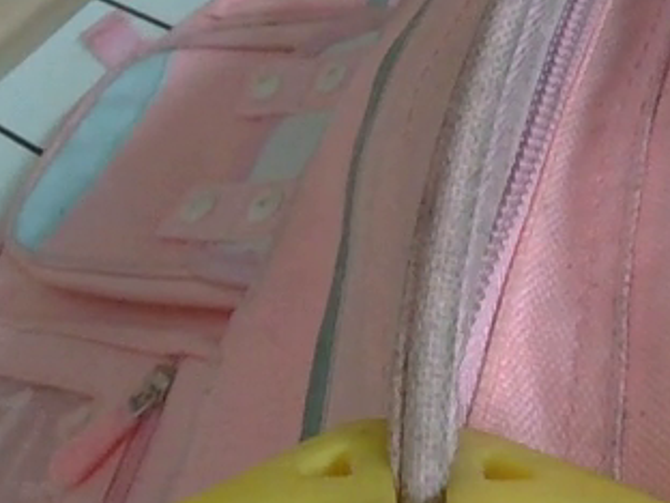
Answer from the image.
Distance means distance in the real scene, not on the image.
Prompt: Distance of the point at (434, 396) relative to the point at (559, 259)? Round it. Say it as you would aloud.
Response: One inch.

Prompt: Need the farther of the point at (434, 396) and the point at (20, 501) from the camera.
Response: The point at (20, 501).

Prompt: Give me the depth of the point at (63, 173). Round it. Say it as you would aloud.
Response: Sixteen inches.

